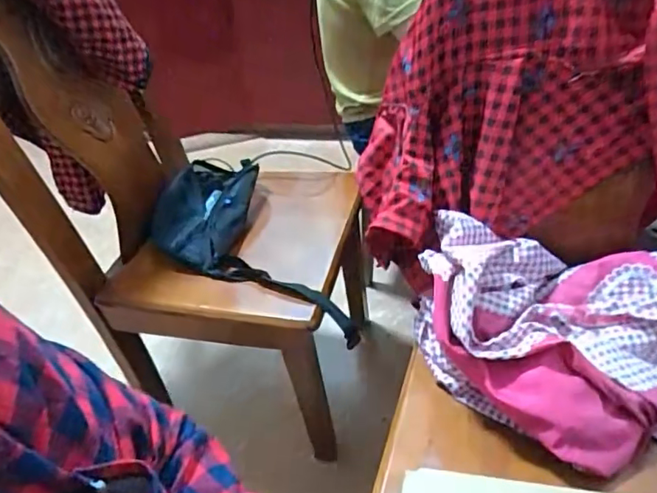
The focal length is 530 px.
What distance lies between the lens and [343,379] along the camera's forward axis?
4.530ft

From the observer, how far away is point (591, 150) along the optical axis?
67.0 cm

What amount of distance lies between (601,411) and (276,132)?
1874mm

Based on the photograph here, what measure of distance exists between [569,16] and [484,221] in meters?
0.281

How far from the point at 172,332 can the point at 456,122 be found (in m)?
0.602

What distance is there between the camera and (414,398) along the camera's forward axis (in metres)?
0.711

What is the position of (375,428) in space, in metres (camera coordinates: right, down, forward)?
(0.106, 0.399, 1.165)

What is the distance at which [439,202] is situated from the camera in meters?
0.755

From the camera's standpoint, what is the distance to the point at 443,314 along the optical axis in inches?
26.78

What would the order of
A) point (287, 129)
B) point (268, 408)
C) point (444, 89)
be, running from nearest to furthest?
point (444, 89) < point (268, 408) < point (287, 129)

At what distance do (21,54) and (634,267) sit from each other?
37.07 inches

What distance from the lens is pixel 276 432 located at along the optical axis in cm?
120.2

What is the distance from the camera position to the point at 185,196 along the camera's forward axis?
102.8 cm

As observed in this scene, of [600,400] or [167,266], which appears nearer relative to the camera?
[600,400]

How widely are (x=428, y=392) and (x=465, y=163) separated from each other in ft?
1.027

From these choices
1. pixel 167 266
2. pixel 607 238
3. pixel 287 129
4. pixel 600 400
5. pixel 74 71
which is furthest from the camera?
pixel 287 129

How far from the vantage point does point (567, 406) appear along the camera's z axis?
58.9 cm

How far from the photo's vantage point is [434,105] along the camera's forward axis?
714 mm

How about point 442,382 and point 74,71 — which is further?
point 74,71

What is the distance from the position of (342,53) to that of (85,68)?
518 millimetres

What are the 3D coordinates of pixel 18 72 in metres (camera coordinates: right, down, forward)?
(-0.478, -0.269, 0.845)

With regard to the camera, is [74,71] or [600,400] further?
[74,71]

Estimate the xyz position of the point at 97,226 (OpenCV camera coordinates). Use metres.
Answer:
(-0.798, -0.068, 1.888)
